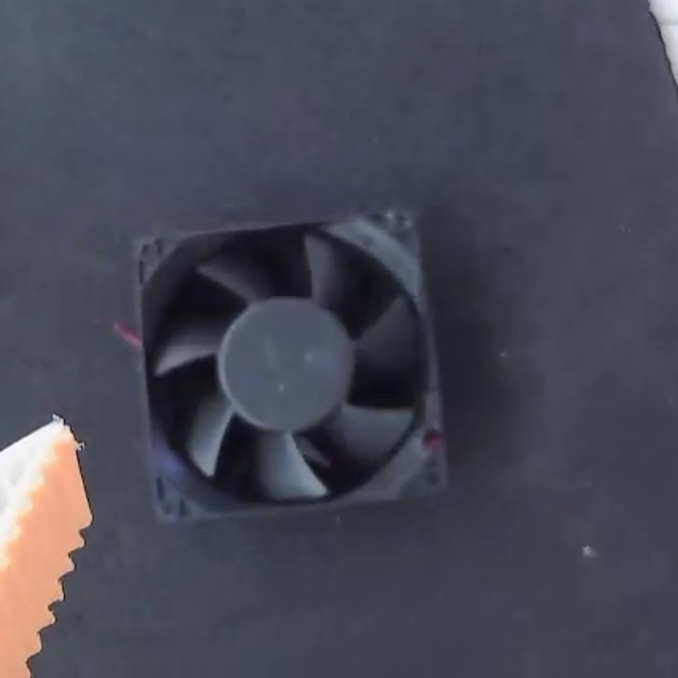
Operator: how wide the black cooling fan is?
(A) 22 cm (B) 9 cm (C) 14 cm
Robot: B
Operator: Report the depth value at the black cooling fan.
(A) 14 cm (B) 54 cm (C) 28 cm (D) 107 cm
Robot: C
